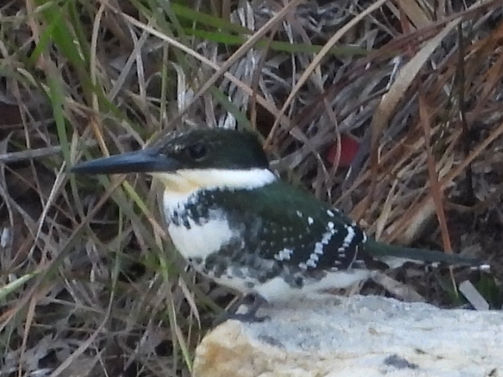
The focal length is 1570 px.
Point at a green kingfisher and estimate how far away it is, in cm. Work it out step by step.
Position in the image: (256, 218)
Edge pixels: (75, 165), (487, 265)
Size in pixels = sqrt((487 - 75)^2 + (265 - 165)^2) = 424 px
Actual size ≈ 18.2 cm
Distance = focal length * actual size / size in pixels = 1570 * 18.2 / 424 = 67.4 cm
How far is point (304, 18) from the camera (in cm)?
82.5
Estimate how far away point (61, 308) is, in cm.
78.3
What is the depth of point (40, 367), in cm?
77.5
